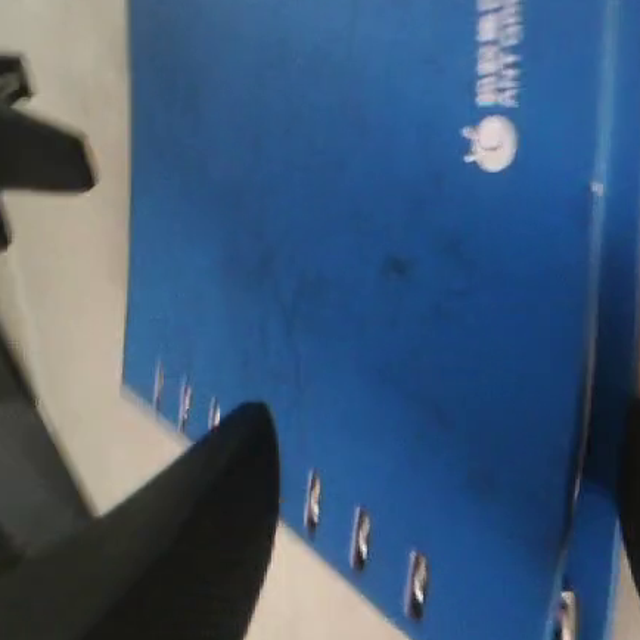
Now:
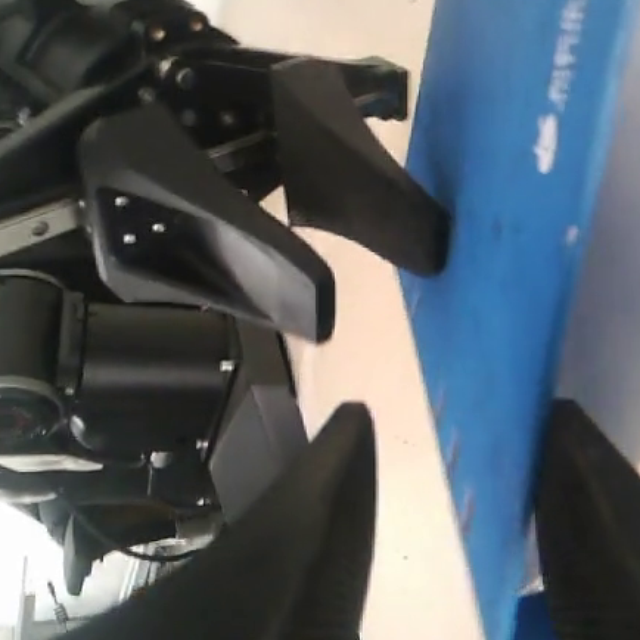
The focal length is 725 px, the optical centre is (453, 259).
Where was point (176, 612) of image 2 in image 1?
on the gripper
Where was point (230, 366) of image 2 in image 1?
out of view
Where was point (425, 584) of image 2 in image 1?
hidden
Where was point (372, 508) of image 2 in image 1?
on the gripper
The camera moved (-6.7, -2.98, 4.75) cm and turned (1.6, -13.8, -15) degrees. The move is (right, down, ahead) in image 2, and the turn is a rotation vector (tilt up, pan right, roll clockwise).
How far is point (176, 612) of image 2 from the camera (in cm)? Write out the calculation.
Same point in image 1: it moves with the camera, so can't triangulate
Estimated depth ~ 6.3 cm
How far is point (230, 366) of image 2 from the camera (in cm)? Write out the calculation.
Same point in image 1: out of view, so can't triangulate
Estimated depth ~ 46.7 cm
